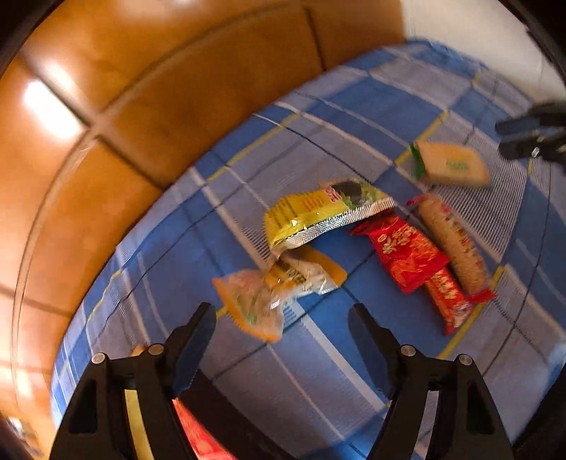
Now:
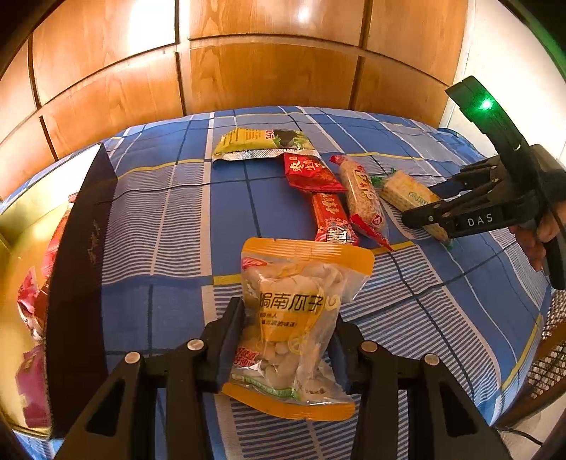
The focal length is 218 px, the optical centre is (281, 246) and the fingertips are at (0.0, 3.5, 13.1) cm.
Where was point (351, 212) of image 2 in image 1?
[465, 286]
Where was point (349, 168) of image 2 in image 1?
[437, 216]
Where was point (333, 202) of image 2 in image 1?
[447, 281]
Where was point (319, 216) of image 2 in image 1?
[442, 309]
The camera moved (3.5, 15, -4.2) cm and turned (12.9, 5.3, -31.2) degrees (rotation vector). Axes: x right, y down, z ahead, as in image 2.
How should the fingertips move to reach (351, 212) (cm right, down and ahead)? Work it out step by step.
In image 1: (465, 286)
Lens distortion: too large to triangulate
Depth by eye: about 16.2 cm
Right of the camera: about 5.5 cm
Down from the camera: about -2.7 cm
From the fingertips = (right, down, depth) - fingertips = (5.5, -2.7, 16.2) - (0.0, 3.5, 13.1) = (5.5, -6.2, 3.1) cm
Between the fingers? no
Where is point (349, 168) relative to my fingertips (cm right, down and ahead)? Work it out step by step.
In image 1: (437, 216)
Lens distortion: too large to triangulate
Depth by eye: about 19.1 cm
Right of the camera: about 6.5 cm
Down from the camera: about -7.5 cm
From the fingertips = (right, down, depth) - fingertips = (6.5, -7.5, 19.1) - (0.0, 3.5, 13.1) = (6.5, -11.0, 6.0) cm
Between the fingers? no
